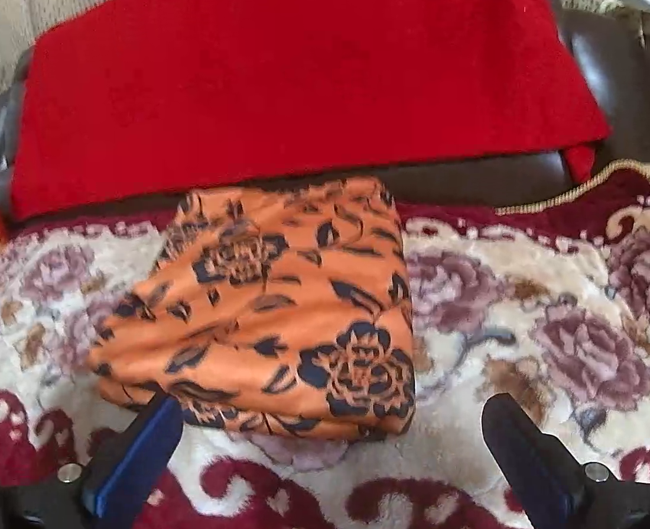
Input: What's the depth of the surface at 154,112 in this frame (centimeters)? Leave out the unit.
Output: 53.4
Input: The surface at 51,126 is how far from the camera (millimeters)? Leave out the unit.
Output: 582
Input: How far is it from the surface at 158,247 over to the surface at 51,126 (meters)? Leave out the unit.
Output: 0.493
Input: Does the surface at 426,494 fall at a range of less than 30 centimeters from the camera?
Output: yep
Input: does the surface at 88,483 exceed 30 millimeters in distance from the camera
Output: yep
